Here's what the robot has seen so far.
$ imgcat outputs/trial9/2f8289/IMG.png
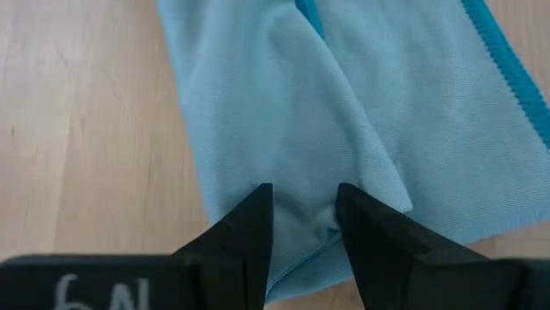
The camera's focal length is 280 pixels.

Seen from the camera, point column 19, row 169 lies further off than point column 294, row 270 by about 1.2 in.
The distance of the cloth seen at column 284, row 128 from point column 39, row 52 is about 5.4 in.
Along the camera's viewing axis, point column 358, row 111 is 4.4 in out.
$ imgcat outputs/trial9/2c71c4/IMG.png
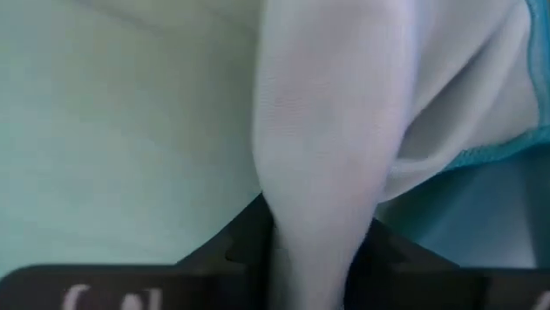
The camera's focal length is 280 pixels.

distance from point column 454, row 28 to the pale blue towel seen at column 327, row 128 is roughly 2.2 in
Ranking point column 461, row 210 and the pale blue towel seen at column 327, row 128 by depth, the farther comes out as point column 461, row 210.
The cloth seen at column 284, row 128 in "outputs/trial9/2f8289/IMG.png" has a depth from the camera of 4.6 in.
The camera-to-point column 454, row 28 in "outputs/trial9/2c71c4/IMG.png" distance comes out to 3.5 in.
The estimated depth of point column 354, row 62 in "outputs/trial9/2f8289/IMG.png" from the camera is 4.7 in.
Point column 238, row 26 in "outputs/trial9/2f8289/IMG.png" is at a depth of 4.8 in.
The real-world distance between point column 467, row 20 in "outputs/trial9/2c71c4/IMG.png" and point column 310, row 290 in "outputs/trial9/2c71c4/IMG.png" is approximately 3.8 in.
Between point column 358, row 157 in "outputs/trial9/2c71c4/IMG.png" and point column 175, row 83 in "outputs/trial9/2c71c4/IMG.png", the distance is 2.5 in.
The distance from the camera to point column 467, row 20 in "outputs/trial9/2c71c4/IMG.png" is 3.5 in.
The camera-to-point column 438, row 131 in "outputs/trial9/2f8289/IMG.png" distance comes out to 4.4 in.
